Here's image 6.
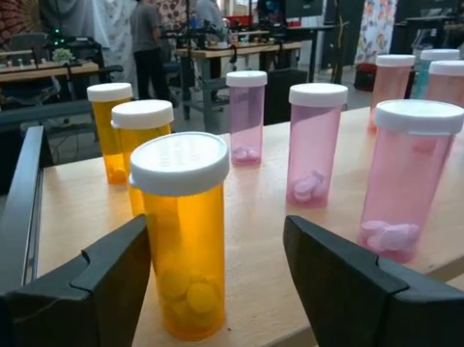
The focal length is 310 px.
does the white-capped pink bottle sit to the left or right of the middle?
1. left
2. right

2.

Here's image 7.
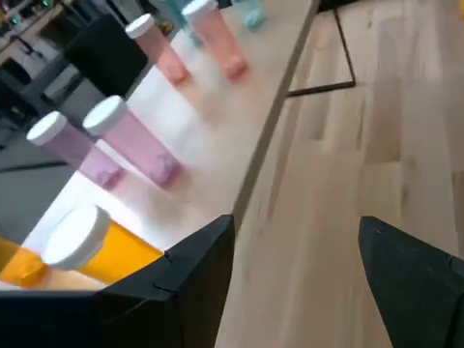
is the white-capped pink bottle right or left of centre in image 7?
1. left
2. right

1.

